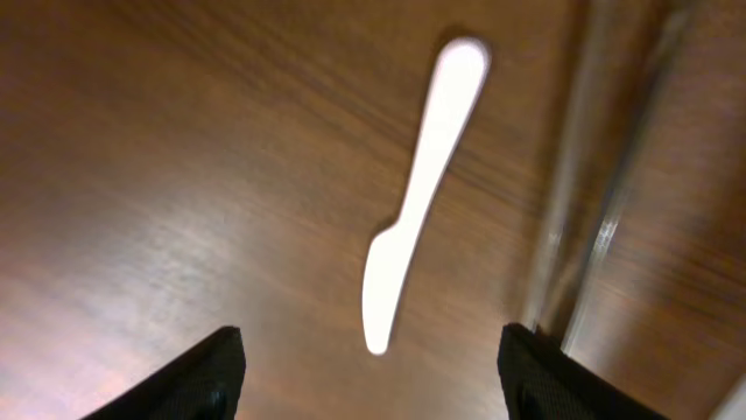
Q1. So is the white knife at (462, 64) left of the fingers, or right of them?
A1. right

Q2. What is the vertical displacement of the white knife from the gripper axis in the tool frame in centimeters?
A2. 5.6 cm up

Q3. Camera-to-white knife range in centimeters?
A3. around 17.6 cm

